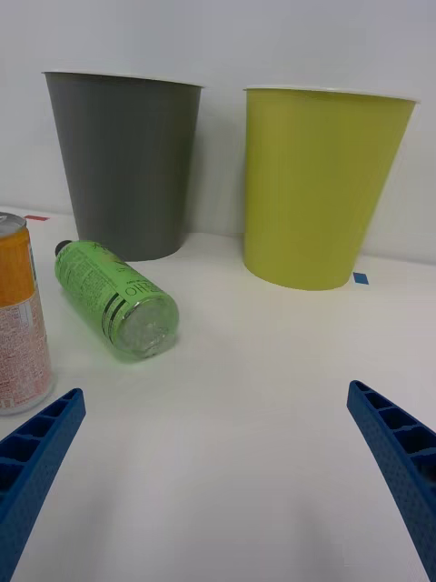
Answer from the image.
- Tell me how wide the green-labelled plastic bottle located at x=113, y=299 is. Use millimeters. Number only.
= 68
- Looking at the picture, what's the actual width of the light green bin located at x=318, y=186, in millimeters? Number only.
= 168
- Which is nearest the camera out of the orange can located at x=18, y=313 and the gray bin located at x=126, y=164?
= orange can
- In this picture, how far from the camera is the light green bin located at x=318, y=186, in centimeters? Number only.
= 40.0
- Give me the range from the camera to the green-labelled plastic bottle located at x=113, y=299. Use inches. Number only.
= 11.7
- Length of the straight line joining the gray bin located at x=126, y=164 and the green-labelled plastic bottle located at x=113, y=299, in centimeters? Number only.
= 22.0
